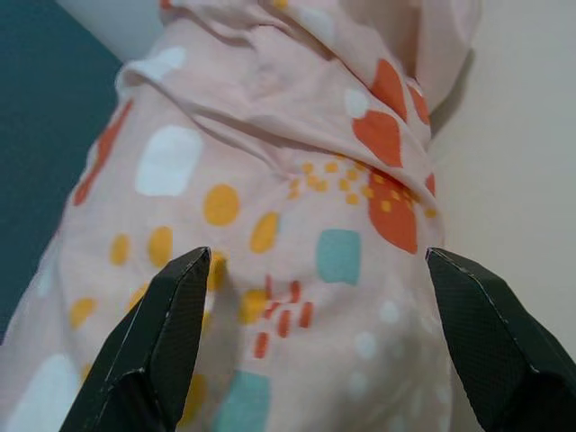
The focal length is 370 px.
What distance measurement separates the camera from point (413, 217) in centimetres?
12.9

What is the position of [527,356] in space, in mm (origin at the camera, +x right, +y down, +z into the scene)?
(46, 28, 67)

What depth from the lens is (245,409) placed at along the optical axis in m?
0.105

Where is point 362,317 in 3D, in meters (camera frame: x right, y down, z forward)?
(0.021, 0.031, 0.102)

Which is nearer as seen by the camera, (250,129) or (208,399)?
(208,399)

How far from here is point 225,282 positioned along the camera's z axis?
0.396ft

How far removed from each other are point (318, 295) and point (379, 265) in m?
0.021

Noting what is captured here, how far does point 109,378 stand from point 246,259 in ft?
0.201

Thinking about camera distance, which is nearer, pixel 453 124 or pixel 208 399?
pixel 208 399

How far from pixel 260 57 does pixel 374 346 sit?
0.119 m

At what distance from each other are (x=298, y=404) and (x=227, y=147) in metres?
0.095

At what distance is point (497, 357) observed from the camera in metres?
0.075

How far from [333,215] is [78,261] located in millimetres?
101

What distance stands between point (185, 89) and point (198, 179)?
0.045 m

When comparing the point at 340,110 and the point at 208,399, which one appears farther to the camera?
the point at 340,110

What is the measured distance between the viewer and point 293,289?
0.361 ft

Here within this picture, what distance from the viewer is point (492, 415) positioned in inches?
2.91

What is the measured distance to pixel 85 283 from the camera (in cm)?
13.0

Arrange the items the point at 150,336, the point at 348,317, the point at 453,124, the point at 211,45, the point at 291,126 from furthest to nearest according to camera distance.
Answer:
1. the point at 453,124
2. the point at 211,45
3. the point at 291,126
4. the point at 348,317
5. the point at 150,336

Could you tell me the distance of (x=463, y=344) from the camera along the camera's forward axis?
9.0 centimetres

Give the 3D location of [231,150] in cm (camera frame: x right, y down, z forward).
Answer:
(-2.2, -2.4, 14.2)

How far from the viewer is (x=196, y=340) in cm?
9.8

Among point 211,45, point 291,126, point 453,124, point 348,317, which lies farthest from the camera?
point 453,124
